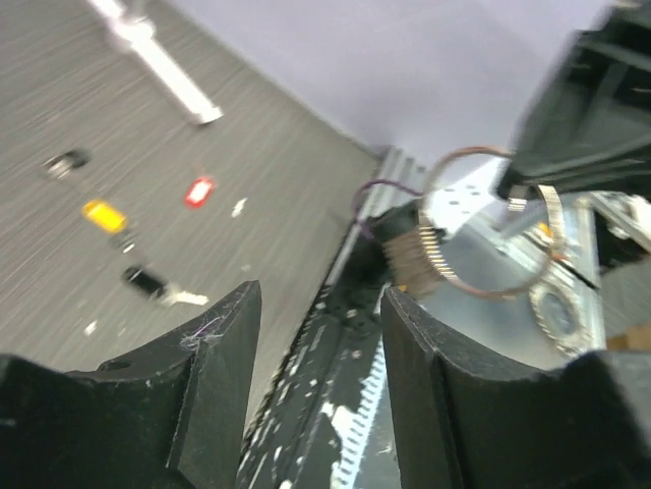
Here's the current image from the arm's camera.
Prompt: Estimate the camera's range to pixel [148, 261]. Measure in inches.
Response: 17.9

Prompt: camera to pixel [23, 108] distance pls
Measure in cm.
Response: 47.1

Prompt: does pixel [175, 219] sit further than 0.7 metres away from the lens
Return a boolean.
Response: False

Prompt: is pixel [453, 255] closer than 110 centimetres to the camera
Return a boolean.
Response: True

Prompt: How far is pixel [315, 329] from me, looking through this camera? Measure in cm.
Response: 51.6

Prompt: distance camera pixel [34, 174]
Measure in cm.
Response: 44.0

